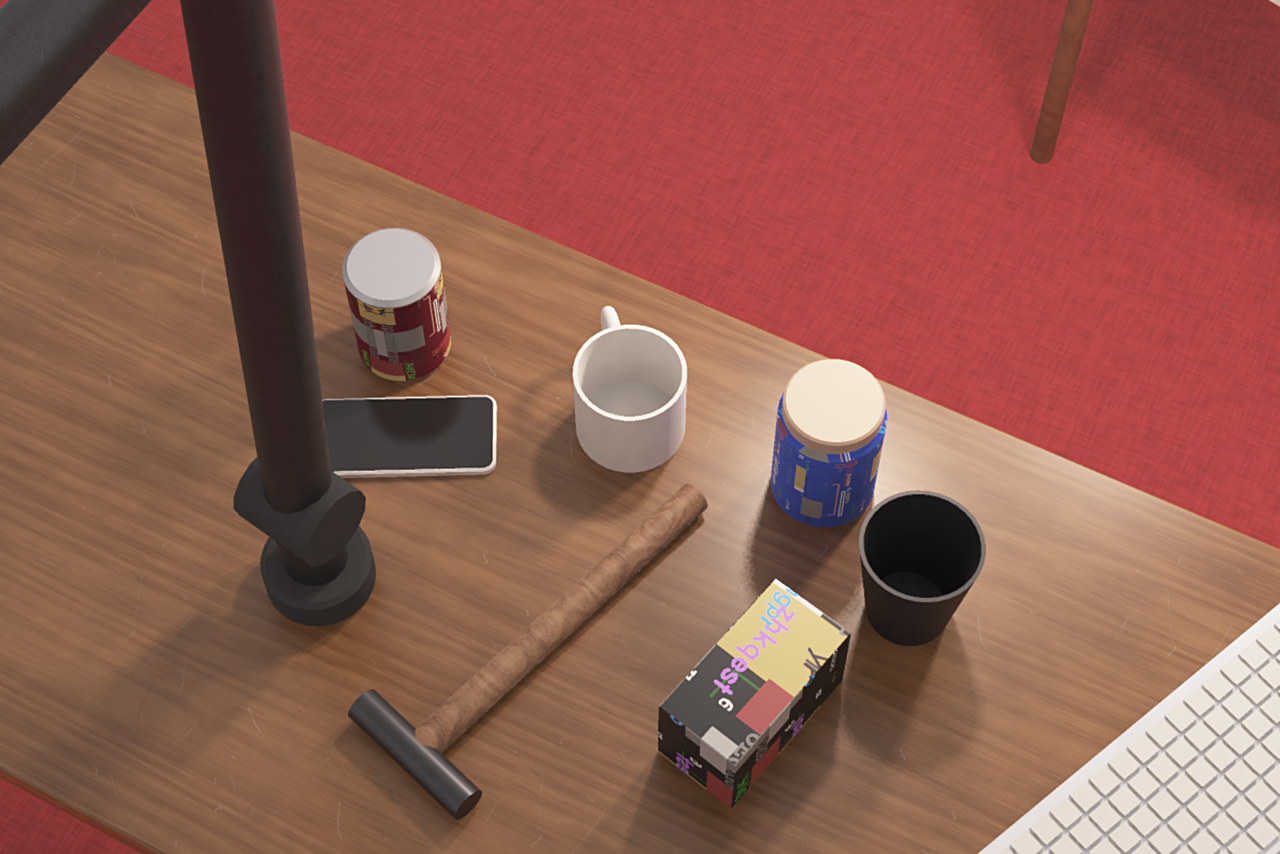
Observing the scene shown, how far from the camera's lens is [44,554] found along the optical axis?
1569 mm

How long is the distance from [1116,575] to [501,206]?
115.8 cm

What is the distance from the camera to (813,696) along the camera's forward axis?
1.466 m

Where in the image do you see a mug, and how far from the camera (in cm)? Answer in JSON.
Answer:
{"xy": [629, 388], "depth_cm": 164.0}

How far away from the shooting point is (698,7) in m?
2.687

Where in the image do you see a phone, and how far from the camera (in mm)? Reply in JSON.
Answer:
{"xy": [411, 436], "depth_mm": 1613}

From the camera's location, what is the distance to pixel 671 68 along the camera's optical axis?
8.640ft

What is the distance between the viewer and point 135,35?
8.741 feet

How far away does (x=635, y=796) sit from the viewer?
146.8 cm

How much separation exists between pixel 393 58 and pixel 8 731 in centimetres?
134.4

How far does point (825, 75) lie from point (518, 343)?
42.59 inches

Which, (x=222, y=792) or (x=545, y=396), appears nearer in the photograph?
(x=222, y=792)

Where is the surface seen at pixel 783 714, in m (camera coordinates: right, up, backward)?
(0.098, -0.196, -1.422)

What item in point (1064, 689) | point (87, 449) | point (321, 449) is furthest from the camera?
point (87, 449)

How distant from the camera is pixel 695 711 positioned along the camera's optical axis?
141.6cm

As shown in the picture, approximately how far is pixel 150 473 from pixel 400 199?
1.041ft

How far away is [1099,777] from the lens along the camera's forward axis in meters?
1.457

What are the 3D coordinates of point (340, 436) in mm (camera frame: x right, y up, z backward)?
(-231, -7, -1613)
